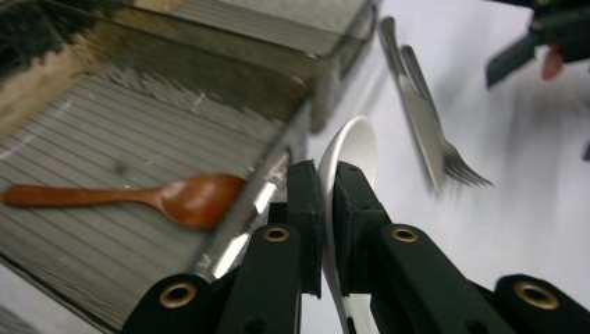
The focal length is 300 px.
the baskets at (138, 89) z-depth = 283mm
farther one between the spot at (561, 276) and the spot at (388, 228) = The spot at (561, 276)
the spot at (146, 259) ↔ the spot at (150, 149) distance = 93mm
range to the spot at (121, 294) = 187mm
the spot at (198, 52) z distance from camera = 208mm
